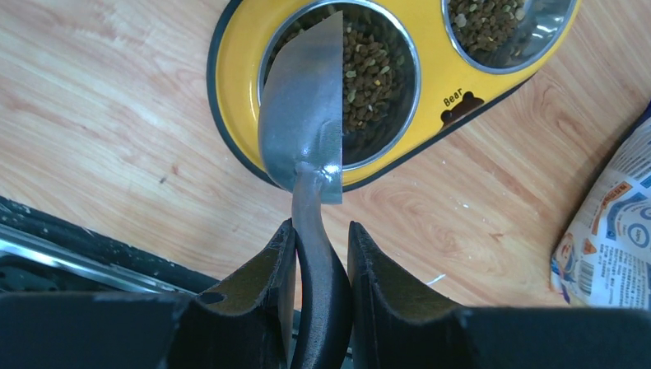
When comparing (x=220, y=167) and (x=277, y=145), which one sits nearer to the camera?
(x=277, y=145)

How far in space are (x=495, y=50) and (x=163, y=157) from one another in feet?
1.064

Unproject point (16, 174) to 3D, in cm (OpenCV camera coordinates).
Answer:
(-25.4, -0.8, 29.1)

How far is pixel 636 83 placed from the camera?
431mm

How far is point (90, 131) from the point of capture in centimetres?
29.4

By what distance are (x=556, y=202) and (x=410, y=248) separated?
216 mm

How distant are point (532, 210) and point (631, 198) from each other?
10.6 centimetres

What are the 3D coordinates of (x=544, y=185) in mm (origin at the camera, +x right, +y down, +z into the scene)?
(281, 2, 452)

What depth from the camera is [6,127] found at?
278 mm

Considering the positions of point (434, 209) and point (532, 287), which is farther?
point (532, 287)

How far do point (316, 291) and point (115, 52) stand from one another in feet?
0.891

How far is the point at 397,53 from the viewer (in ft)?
0.984

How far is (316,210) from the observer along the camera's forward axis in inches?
5.47

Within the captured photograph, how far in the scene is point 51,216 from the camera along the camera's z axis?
31.3 centimetres

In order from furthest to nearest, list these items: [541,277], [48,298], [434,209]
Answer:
1. [541,277]
2. [434,209]
3. [48,298]

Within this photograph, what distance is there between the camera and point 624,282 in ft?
1.216

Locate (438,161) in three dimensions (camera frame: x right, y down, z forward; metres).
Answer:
(0.126, -0.025, 0.396)

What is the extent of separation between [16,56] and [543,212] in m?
0.576

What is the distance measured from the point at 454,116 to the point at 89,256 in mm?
370

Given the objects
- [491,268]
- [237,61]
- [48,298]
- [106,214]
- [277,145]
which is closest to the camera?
[48,298]

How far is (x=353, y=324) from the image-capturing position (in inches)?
4.60

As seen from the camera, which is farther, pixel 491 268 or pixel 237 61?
pixel 491 268

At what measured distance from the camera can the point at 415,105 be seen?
31.2 cm
